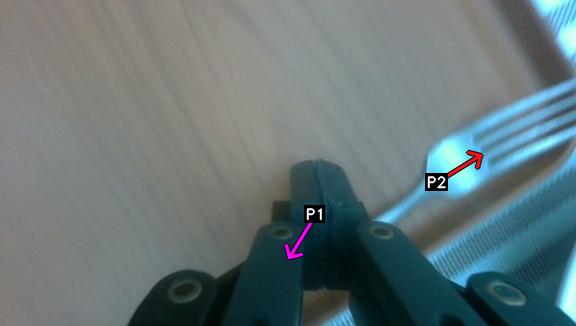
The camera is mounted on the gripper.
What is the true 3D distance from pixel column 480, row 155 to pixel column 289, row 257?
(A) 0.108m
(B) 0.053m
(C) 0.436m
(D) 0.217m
A
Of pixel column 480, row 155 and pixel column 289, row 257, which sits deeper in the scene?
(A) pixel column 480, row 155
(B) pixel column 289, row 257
A
